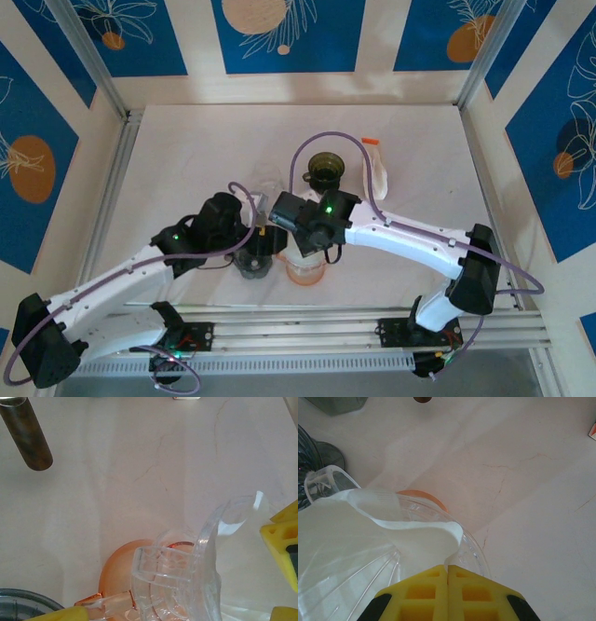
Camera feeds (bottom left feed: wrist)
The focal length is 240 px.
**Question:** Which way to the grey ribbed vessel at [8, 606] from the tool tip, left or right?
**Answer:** Left

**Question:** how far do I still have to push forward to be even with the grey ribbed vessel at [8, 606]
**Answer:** 3.9 cm

